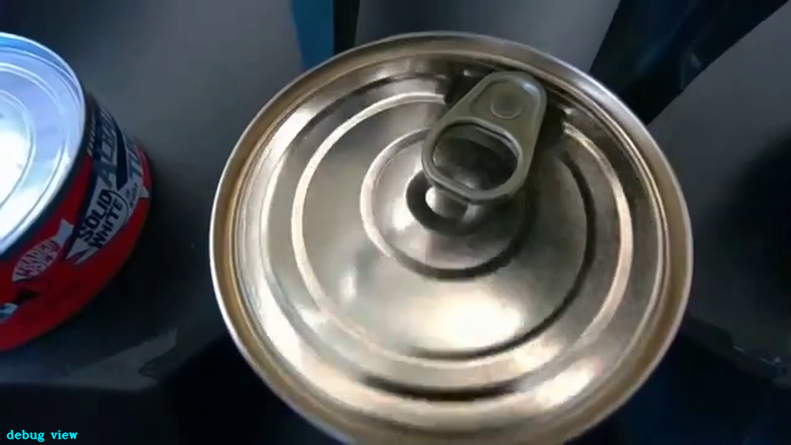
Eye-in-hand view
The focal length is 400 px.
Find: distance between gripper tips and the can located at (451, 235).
roughly 1.3 inches
